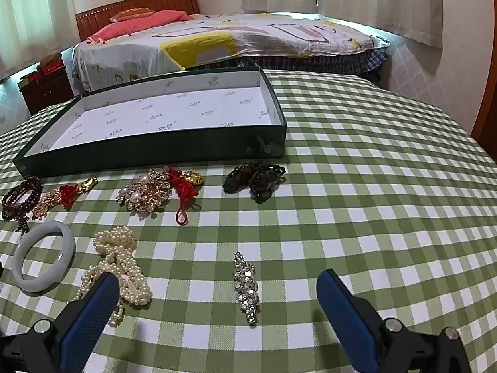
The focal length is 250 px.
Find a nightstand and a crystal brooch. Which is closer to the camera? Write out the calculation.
Nightstand: pixel (46, 86), depth ≈ 155.5 cm
Crystal brooch: pixel (246, 289), depth ≈ 13.4 cm
Depths: 13.4 < 155.5
Closer: crystal brooch
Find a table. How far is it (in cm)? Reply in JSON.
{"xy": [384, 211], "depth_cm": 16.7}
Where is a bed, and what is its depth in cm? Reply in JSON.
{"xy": [224, 36], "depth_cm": 55.5}
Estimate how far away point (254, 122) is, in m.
0.276
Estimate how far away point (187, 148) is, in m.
0.221
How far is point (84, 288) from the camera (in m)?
0.140
